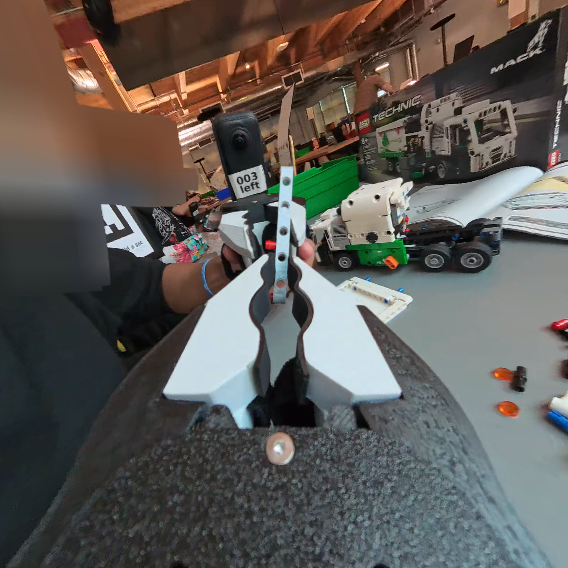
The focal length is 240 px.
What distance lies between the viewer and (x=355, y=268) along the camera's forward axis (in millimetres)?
341

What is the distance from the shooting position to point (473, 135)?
0.40 m

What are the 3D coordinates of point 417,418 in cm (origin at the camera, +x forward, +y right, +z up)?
(5.8, 3.3, -3.3)

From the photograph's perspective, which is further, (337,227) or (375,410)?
(337,227)

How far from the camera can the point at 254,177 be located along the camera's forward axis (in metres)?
0.27

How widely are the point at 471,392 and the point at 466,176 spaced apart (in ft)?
1.46

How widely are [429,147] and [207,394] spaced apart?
58.5 cm

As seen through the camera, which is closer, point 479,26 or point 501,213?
point 501,213

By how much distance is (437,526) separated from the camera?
40 millimetres

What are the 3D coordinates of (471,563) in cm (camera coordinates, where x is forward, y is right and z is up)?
(3.6, 2.9, -4.3)

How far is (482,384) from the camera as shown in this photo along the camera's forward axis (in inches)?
6.06

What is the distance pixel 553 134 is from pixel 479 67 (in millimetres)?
142

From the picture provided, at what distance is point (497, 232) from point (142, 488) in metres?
0.30

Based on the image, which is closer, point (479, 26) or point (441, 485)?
point (441, 485)

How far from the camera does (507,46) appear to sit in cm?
31.7

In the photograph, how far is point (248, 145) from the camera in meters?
0.24

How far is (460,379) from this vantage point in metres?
0.16

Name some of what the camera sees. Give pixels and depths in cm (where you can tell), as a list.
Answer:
- part-built truck (384, 233): 27.2 cm
- red pin (269, 245)
